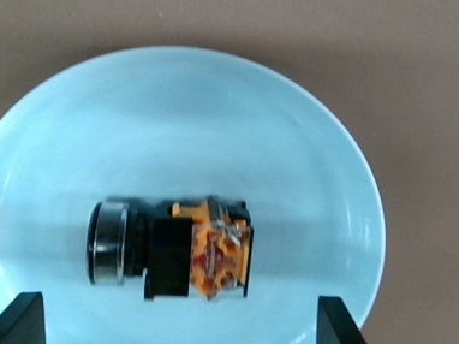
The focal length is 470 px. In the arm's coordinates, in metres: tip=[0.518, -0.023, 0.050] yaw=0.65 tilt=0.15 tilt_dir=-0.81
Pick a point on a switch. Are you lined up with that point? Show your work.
Switch: at (171, 250)
Where the gripper would land: (187, 271)
Gap right in the picture ≈ -0.006 m
Gap up in the picture ≈ 0.008 m
Picture right, in the arm's axes = (cos(yaw), sin(yaw)) = (cos(0.65), sin(0.65)) = (0.796, 0.605)
Picture up, in the arm's axes = (-sin(yaw), cos(yaw)) = (-0.605, 0.796)
Move = gap right × picture right + gap up × picture up = -0.006 × (0.796, 0.605) + 0.008 × (-0.605, 0.796) = (-0.010, 0.003) m
Goal = tip + move = (0.518, -0.023) + (-0.010, 0.003) = (0.508, -0.020) m
Length of the move = √((-0.010)² + 0.003²) = 0.010 m
Lined up (within 0.02 m)? 0.010 < 0.02, so yes
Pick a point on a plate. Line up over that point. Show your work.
Plate: at (178, 137)
Where the gripper would land: (187, 271)
Gap right in the picture ≈ -0.003 m
Gap up in the picture ≈ 0.047 m
Picture right, in the arm's axes = (cos(yaw), sin(yaw)) = (cos(0.65), sin(0.65)) = (0.796, 0.605)
Picture up, in the arm's axes = (-sin(yaw), cos(yaw)) = (-0.605, 0.796)
Move = gap right × picture right + gap up × picture up = -0.003 × (0.796, 0.605) + 0.047 × (-0.605, 0.796) = (-0.031, 0.036) m
Goal = tip + move = (0.518, -0.023) + (-0.031, 0.036) = (0.487, 0.013) m
Length of the move = √((-0.031)² + 0.036²) = 0.048 m
Already lined up (within 0.02 m)? 0.048 ≥ 0.02, so no
